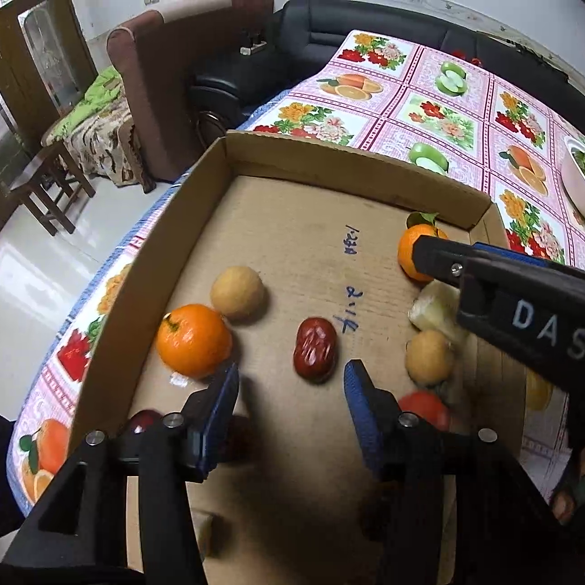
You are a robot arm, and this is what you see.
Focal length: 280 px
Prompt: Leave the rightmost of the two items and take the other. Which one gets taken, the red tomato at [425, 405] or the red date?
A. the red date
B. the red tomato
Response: A.

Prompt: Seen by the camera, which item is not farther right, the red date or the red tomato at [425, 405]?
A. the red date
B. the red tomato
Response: A.

